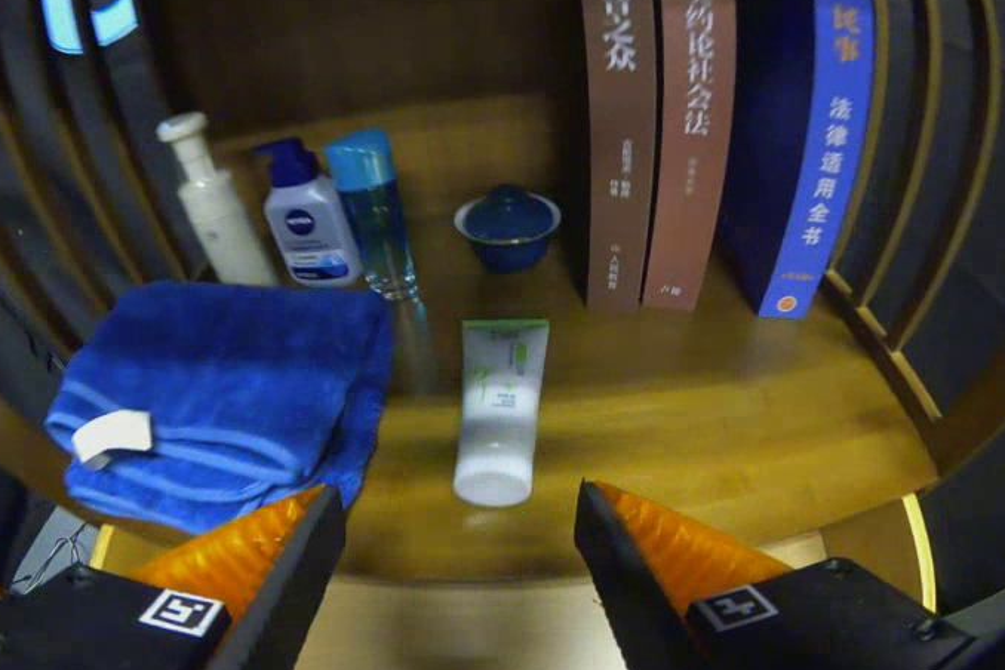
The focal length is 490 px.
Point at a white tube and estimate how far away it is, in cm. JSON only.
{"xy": [501, 412], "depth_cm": 21.8}
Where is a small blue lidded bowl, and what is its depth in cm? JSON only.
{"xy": [507, 226], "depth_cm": 32.6}
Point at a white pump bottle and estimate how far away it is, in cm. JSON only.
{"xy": [214, 205], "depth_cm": 29.6}
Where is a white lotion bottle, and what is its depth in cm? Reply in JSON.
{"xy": [310, 224], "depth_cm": 32.8}
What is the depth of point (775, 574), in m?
0.071
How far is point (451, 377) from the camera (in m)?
0.282
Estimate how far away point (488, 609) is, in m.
0.179
